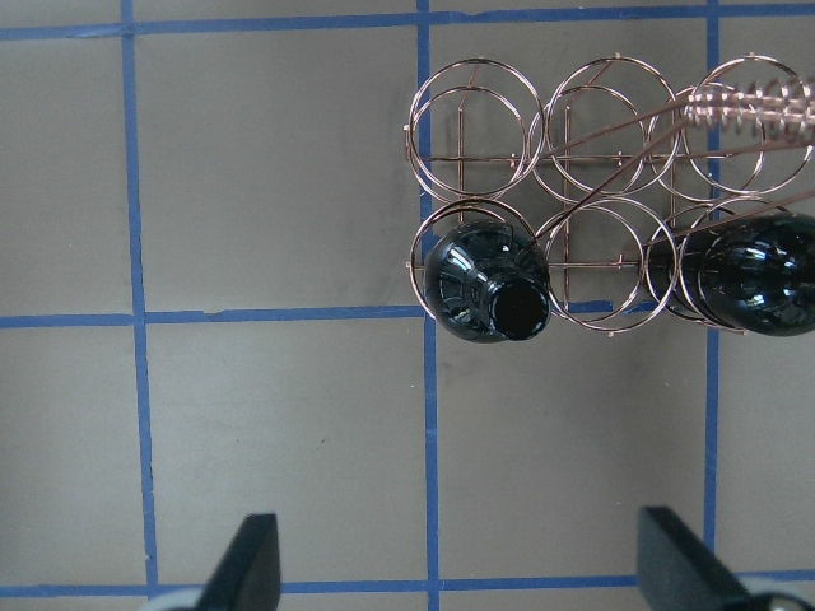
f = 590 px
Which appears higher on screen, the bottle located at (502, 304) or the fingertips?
The bottle located at (502, 304).
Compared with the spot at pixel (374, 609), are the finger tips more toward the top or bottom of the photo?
Top.
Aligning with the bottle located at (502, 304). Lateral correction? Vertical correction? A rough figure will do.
25 millimeters right; 52 millimeters up.
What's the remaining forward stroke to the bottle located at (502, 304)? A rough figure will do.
Approx. 84 millimeters.
